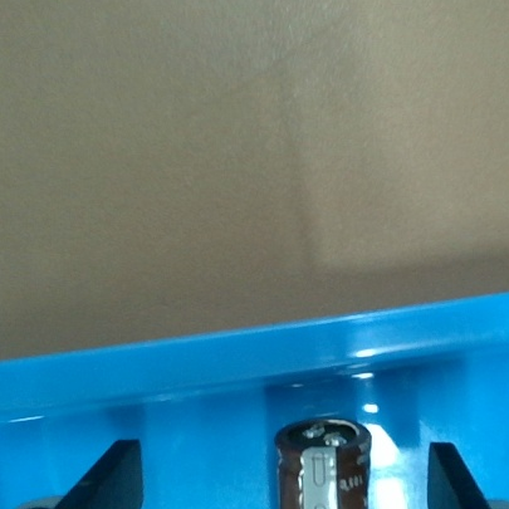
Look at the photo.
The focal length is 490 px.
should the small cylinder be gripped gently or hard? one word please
gently
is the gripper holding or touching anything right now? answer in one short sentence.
no, its fingers are open and not holding anything.
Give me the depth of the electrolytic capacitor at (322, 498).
About 13.3 centimetres
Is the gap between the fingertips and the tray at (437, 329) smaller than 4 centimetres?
No
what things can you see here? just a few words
capacitor, blue tray, brown surface, gripper fingers
